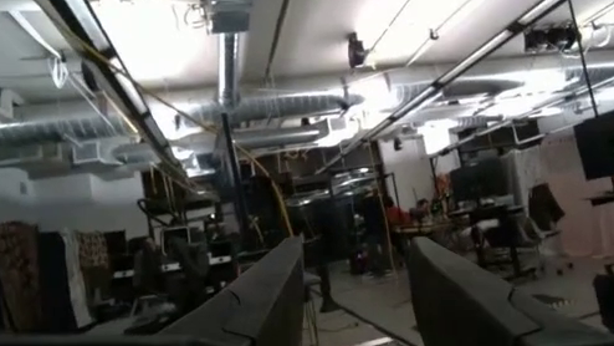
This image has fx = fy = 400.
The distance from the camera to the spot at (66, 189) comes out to 5.41 m.
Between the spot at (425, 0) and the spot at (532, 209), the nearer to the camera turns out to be the spot at (425, 0).
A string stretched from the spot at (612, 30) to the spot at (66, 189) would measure 7.27 m.
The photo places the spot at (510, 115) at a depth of 5.56 m.
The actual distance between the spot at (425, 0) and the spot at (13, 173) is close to 5.28 m.
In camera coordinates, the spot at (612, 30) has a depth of 4.86 m.
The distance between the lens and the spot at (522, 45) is 5.04 m.
